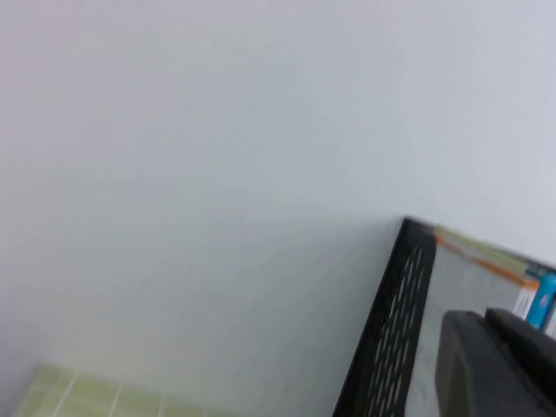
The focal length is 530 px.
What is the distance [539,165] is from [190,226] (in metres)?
0.376

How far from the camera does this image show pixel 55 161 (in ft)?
1.643

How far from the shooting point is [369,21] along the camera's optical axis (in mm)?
508

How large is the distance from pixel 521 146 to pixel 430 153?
99mm

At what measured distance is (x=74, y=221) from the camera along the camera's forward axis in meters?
0.517

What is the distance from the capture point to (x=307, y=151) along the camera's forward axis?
1.745 ft

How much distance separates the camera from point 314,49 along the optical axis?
1.667 ft

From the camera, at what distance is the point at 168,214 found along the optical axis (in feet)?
1.730

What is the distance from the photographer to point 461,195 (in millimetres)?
568

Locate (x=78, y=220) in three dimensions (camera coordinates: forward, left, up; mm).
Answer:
(517, 196, -6)

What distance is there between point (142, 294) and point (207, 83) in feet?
0.728

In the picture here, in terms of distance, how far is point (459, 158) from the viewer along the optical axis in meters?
0.556

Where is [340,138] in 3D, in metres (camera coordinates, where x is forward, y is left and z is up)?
(0.533, -0.062, 0.077)

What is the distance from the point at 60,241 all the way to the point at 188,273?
0.417 feet

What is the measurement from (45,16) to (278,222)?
285 millimetres

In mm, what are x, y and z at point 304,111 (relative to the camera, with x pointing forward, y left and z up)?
(522, -24, 101)

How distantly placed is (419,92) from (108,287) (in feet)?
1.211

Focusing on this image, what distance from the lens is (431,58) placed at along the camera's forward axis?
0.525 m
